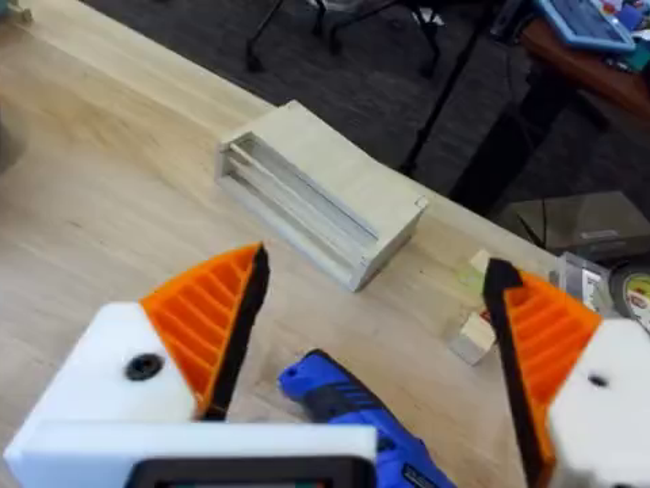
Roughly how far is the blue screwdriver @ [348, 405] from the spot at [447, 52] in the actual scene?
About 2619 mm
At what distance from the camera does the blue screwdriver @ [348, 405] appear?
About 337 mm
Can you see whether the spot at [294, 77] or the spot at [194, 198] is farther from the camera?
The spot at [294, 77]
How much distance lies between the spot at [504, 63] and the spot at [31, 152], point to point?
About 2747 mm
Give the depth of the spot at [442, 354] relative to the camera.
About 449 mm
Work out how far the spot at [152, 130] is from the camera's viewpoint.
About 527 mm
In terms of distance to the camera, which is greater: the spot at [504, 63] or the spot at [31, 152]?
The spot at [504, 63]
